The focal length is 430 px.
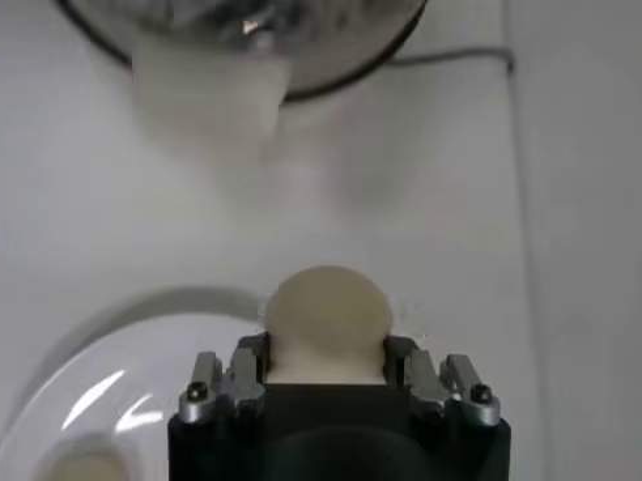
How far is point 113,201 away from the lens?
415 millimetres

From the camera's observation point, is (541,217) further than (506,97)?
No

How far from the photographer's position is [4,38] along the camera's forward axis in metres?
0.416

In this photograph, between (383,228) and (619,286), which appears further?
(383,228)

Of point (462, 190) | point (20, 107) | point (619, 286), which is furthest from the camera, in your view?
point (462, 190)

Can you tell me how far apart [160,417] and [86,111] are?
31.0 cm

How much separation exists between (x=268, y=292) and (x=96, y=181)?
0.204 metres

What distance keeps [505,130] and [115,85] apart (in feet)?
1.461

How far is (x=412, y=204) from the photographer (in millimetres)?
486

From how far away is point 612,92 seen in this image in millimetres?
377

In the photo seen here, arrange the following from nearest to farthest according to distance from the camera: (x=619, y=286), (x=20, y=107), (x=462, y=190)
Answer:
(x=619, y=286)
(x=20, y=107)
(x=462, y=190)

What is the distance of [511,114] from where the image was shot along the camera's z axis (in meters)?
0.524

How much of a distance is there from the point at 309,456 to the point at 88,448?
34.6 cm

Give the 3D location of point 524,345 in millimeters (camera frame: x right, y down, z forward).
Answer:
(225, 116, 480)

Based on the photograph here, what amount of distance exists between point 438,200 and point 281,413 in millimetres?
390

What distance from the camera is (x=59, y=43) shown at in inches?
16.81

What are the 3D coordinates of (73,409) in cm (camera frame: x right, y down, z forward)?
(-22.2, 15.2, 37.2)

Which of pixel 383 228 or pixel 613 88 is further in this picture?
pixel 383 228

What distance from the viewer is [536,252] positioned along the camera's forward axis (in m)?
0.461

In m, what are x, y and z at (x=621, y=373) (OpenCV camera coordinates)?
(0.244, 0.108, 0.355)

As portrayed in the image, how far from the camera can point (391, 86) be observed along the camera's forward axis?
505 mm

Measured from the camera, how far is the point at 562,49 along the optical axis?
43.4 centimetres

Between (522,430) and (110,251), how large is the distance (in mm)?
466
